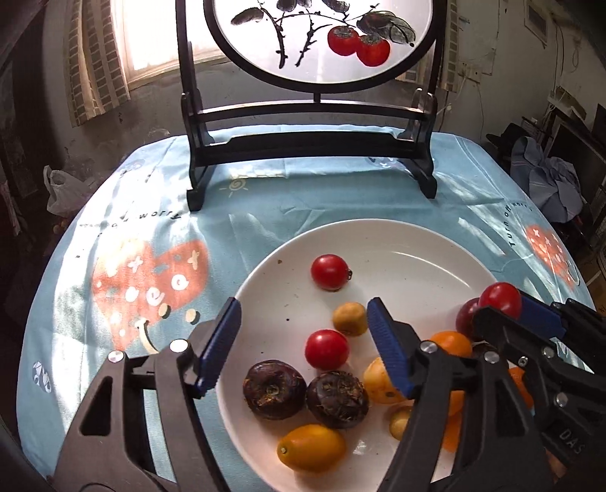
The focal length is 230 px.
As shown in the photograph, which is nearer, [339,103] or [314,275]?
[314,275]

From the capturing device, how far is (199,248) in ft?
0.749

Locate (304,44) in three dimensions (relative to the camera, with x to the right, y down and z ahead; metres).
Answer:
(0.002, -0.245, 0.216)

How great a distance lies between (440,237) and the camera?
207mm

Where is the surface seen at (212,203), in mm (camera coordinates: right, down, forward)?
(-119, -48, 287)

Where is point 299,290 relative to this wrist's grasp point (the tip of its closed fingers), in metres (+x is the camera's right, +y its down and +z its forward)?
(-0.003, 0.008, 0.066)

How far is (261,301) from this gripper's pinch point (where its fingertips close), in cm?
5.7

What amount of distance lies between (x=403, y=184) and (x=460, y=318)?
22.9 centimetres

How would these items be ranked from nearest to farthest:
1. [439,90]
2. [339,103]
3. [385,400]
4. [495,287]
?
1. [495,287]
2. [385,400]
3. [339,103]
4. [439,90]

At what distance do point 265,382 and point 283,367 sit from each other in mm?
16

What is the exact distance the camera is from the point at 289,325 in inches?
7.02

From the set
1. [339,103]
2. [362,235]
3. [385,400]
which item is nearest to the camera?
[385,400]

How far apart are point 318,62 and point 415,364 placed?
318mm

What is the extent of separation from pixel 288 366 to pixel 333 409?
0.142 ft

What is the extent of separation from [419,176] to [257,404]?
14.39 inches

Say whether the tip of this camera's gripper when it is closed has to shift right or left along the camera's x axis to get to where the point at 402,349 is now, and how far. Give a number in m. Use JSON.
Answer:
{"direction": "right", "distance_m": 0.038}

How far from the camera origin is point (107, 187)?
1.043ft

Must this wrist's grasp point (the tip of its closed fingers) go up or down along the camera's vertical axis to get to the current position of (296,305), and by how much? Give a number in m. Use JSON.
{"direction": "down", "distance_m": 0.020}

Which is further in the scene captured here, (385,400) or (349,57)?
(349,57)

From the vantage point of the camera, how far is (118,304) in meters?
0.175

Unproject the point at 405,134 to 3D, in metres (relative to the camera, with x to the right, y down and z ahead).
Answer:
(0.180, -0.187, 0.353)

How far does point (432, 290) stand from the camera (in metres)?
0.196

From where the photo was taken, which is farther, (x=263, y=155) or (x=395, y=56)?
(x=263, y=155)

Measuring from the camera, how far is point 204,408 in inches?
5.14

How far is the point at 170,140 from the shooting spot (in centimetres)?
44.2

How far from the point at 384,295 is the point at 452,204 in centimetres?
20.5

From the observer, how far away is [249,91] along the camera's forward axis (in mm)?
754
